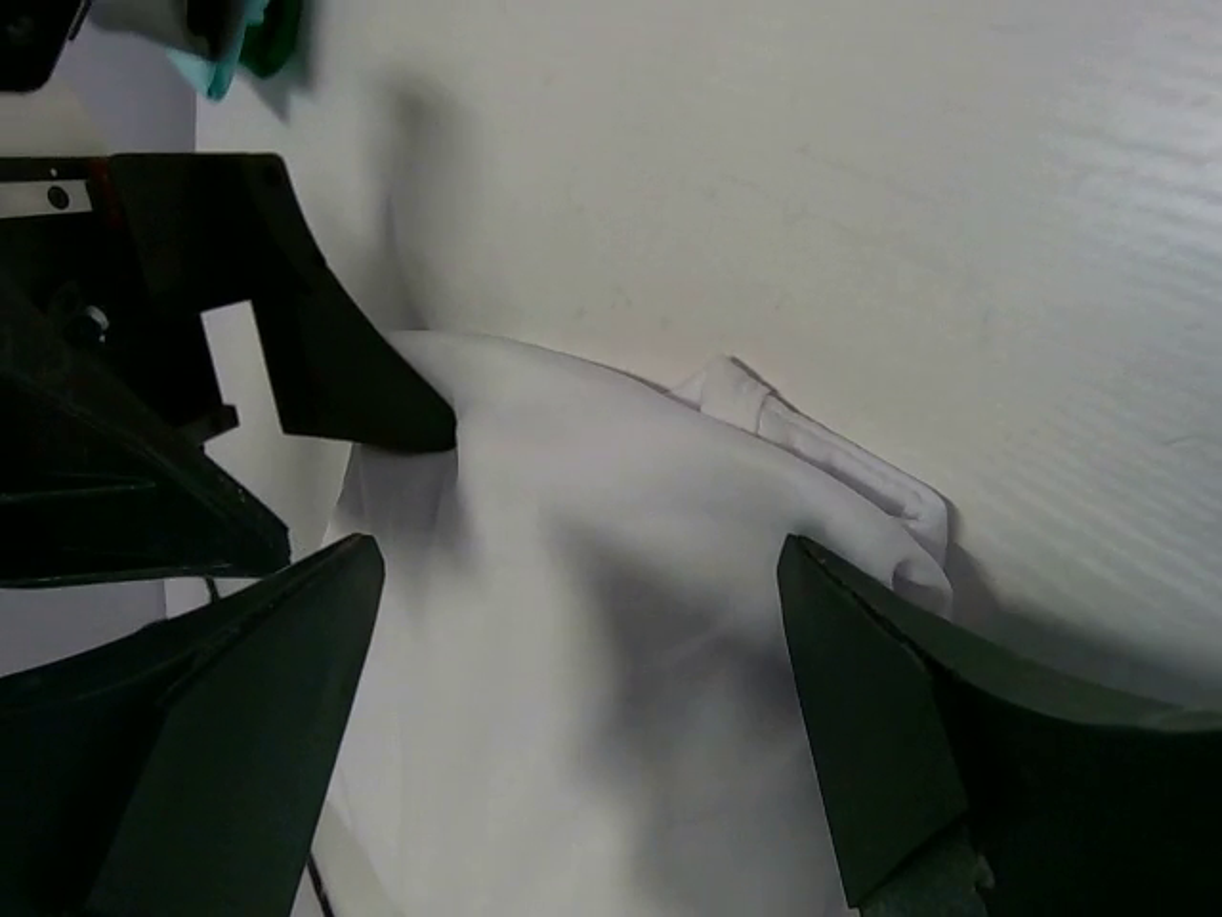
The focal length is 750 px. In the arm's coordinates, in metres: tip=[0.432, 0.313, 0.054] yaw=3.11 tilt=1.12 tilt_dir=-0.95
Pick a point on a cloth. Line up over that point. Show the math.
Cloth: pixel (575, 740)
Spot straight below the gripper: (686, 537)
Gap right in the image ≈ -0.036 m
Gap up in the image ≈ -0.060 m
Image right, in the arm's axes = (cos(yaw), sin(yaw)) = (cos(3.11), sin(3.11)) = (-1.000, 0.032)
Image up, in the arm's axes = (-sin(yaw), cos(yaw)) = (-0.032, -1.000)
Move = gap right * image right + gap up * image up = -0.036 * (-1.000, 0.032) + (-0.060) * (-0.032, -1.000) = (0.038, 0.059) m
Goal = tip + move = (0.432, 0.313) + (0.038, 0.059) = (0.470, 0.372) m
Length of the move = sqrt(0.038^2 + 0.059^2) = 0.070 m
Already lined up (within 0.02 m)? 0.070 >= 0.02, so no
